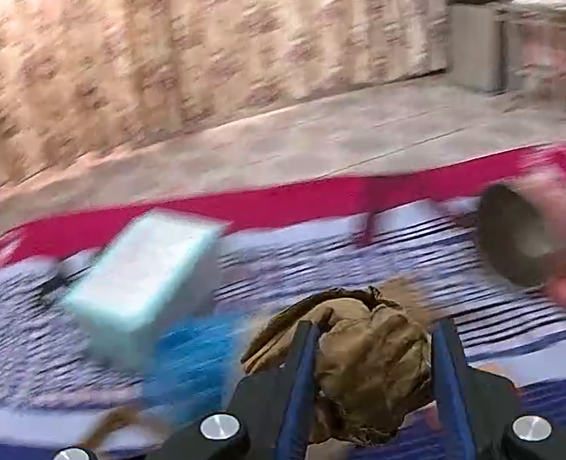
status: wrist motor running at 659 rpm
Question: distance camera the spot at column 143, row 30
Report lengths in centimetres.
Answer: 210 centimeters

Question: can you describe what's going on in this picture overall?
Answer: a gripper with dark jaws has a crumpled brown wad between its fingers, above a blue and white cloth with a red border. a pale teal and white box, something bright blue and a greyish cup-like object are blurred behind it. further back there's a tiled floor and a floral curtain.

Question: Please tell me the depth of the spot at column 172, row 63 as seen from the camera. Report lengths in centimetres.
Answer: 223 centimeters

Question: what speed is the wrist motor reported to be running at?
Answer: 659 rpm

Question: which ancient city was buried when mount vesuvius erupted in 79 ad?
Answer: pompeii was buried by the eruption, along with nearby herculaneum.

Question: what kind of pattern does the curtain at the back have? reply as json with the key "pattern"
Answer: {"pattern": "floral"}

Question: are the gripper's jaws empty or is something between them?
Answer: something is between them

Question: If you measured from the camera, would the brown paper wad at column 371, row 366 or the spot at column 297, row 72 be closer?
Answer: the brown paper wad at column 371, row 366

